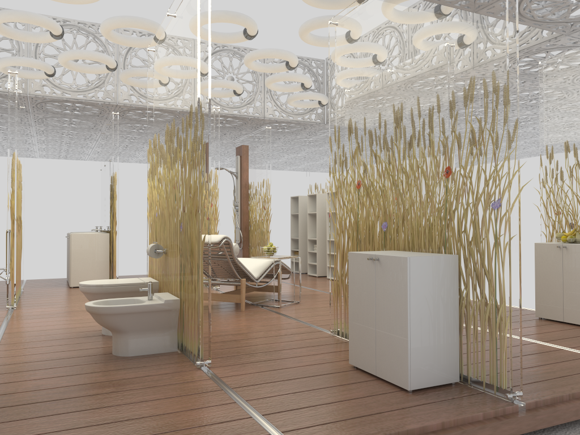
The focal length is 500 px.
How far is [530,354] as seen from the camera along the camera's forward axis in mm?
3488

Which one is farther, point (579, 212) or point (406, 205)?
point (579, 212)

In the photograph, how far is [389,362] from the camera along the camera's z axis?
2816mm

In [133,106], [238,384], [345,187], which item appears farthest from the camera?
[133,106]

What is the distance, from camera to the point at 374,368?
2947mm

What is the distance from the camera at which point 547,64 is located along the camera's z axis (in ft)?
16.8

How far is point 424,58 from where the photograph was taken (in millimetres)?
3113

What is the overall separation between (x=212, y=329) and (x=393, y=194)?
2.02 metres

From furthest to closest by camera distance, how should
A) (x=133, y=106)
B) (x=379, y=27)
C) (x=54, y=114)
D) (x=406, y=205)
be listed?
(x=54, y=114) > (x=133, y=106) > (x=379, y=27) > (x=406, y=205)

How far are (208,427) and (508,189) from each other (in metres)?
1.84

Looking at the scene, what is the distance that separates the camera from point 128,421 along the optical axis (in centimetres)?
231

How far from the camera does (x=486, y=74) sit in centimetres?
267

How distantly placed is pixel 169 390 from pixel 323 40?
4.43 meters

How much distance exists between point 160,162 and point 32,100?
14.7 feet

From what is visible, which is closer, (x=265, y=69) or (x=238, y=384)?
(x=238, y=384)

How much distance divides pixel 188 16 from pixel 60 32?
286 centimetres

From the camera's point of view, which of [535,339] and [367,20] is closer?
[367,20]

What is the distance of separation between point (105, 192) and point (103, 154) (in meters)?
0.85

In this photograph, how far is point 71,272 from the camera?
7.37m

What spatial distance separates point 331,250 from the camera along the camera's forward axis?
163 inches

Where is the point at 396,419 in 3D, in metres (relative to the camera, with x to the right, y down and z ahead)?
(0.49, 0.93, 2.31)

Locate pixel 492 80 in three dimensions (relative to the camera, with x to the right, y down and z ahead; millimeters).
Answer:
(1062, -718, 2635)

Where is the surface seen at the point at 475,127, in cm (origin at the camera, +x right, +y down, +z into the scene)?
(101, -49, 274)
